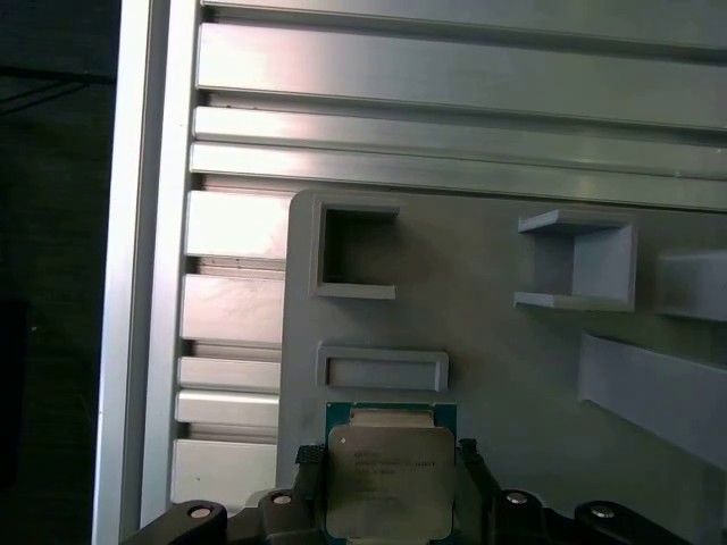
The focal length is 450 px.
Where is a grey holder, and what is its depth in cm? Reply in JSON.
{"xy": [584, 271], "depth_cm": 20.5}
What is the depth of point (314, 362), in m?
0.210
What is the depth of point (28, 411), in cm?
104.7
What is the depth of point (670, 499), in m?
0.217
